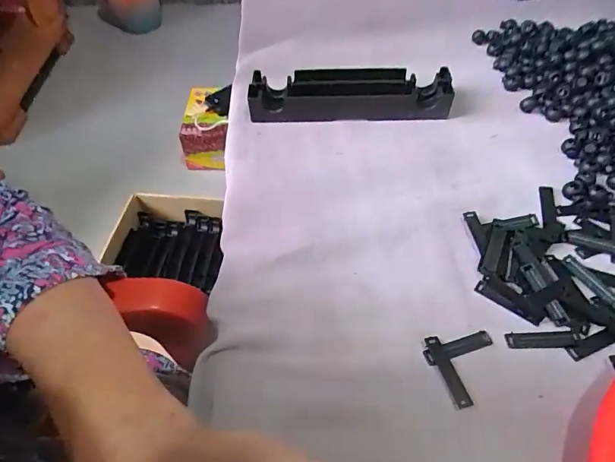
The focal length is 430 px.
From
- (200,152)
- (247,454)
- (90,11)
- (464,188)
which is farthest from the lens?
(90,11)

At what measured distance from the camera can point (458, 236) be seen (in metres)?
0.335

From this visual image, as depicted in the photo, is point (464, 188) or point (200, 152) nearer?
point (464, 188)

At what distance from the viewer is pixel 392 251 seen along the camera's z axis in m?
0.333

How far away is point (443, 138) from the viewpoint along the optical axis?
40.9 cm

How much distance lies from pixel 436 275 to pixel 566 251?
4.01 inches

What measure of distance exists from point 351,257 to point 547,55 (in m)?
0.345

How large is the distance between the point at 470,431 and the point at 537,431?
0.125ft

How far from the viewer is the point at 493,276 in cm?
31.4

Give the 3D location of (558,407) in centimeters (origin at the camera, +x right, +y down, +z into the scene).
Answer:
(14.9, 10.5, 25.7)

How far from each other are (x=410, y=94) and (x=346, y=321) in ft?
0.808

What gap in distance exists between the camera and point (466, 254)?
325 millimetres

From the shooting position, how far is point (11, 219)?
0.934 ft

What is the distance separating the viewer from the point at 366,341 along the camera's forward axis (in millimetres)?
288

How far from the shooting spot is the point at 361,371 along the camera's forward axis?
275mm

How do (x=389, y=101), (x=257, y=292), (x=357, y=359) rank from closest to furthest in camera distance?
1. (x=357, y=359)
2. (x=257, y=292)
3. (x=389, y=101)

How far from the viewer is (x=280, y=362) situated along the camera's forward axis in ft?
0.902

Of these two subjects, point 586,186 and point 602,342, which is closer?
point 602,342

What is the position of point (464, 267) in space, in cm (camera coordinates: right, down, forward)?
(11.6, 2.7, 32.0)

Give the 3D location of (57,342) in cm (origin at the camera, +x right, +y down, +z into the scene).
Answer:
(-13.5, 6.0, 23.2)

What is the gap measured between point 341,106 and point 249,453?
32.2 cm

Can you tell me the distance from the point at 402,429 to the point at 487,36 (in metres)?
0.477

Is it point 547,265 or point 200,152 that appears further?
point 200,152
